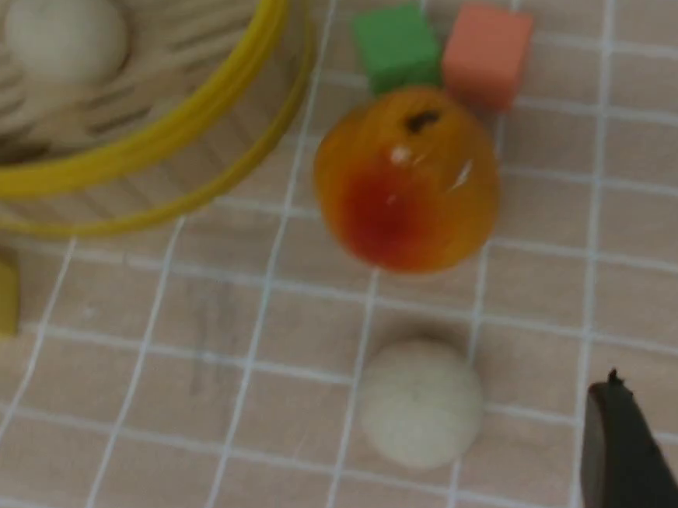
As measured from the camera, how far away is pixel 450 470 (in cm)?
29.2

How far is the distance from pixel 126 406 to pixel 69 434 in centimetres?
2.7

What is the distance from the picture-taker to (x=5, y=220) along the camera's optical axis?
349 millimetres

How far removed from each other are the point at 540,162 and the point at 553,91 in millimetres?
41

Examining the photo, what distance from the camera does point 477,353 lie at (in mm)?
307

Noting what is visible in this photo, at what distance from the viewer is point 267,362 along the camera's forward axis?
322 mm

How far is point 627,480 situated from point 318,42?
33.2 cm

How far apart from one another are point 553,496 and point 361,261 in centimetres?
12.6

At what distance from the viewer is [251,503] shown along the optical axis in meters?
0.300

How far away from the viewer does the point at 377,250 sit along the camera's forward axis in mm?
285

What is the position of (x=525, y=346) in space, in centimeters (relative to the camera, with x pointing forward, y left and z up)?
(30.4, -8.2, -4.1)

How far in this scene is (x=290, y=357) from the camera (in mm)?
321

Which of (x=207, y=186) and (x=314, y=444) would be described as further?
(x=207, y=186)

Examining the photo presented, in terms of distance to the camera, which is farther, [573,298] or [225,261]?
[225,261]

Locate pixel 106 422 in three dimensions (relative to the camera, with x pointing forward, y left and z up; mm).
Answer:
(324, 102, -75)

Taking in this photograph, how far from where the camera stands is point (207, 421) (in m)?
0.317

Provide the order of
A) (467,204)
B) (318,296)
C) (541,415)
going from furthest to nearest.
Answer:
(318,296), (541,415), (467,204)

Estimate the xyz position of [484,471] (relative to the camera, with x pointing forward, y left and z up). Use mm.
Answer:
(289, -61, -91)

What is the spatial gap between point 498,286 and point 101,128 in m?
0.196

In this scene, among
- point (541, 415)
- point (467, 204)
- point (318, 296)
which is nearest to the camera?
point (467, 204)

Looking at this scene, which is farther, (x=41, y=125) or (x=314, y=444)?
(x=41, y=125)

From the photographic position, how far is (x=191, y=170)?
326 mm

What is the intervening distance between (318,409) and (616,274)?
14.7 cm
